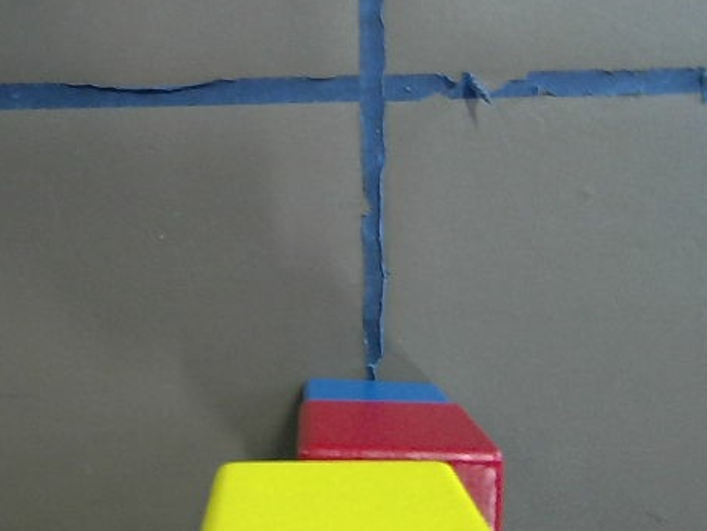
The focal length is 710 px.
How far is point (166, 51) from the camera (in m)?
0.273
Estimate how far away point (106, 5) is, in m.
0.273
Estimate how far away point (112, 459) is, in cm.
27.8
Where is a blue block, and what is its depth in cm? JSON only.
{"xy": [349, 390], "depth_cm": 26.1}
